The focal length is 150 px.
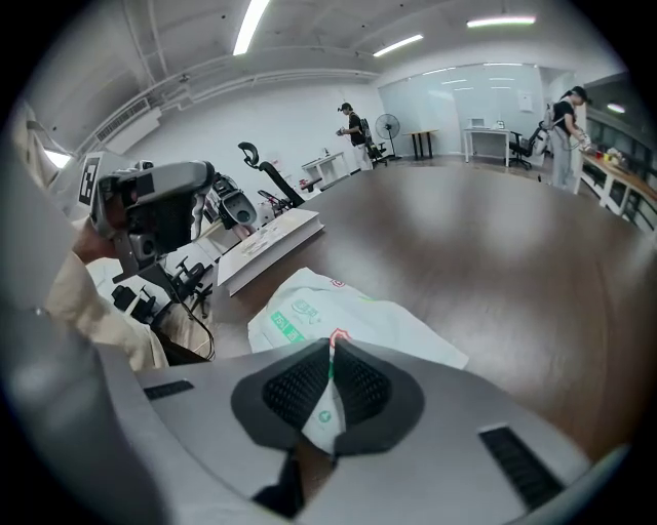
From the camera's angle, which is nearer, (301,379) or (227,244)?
(301,379)

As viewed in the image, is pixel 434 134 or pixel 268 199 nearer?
pixel 268 199

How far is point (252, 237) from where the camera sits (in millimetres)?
410

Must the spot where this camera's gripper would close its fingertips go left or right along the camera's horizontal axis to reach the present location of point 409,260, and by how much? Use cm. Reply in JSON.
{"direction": "right", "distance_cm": 11.3}

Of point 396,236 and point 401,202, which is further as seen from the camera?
point 401,202

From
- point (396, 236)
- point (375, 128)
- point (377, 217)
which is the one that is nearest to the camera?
point (396, 236)

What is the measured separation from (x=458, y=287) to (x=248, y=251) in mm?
397

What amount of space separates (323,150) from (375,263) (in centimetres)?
409.2

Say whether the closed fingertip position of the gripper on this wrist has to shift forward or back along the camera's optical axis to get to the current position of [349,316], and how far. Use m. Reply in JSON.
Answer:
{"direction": "forward", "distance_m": 0.021}

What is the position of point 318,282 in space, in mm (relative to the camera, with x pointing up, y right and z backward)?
(-22, -17, -179)

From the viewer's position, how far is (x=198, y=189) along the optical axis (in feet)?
0.386

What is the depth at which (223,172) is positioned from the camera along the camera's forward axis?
2296 mm

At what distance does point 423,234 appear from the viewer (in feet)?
0.767

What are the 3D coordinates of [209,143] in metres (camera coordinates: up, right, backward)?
(2.193, -2.236, -1.945)

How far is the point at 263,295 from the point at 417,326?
244mm

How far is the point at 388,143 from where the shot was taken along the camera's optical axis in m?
4.031

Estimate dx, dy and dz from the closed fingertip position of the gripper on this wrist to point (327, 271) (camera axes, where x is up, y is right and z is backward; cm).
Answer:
(4.0, -0.1, -14.4)

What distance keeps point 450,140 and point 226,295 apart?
5.302 m

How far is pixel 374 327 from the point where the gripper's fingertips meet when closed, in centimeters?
4.1

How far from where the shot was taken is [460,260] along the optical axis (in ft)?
0.562

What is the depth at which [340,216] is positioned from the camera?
0.390m

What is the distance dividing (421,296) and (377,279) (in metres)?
0.061

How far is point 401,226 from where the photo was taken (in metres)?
0.271

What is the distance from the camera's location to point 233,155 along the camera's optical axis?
228.2cm

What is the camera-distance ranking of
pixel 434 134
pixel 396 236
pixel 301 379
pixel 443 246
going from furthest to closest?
pixel 434 134 > pixel 396 236 > pixel 443 246 > pixel 301 379

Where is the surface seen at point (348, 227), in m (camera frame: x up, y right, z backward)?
(0.080, 0.034, -0.336)

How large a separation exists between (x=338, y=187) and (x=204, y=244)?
3.120 m
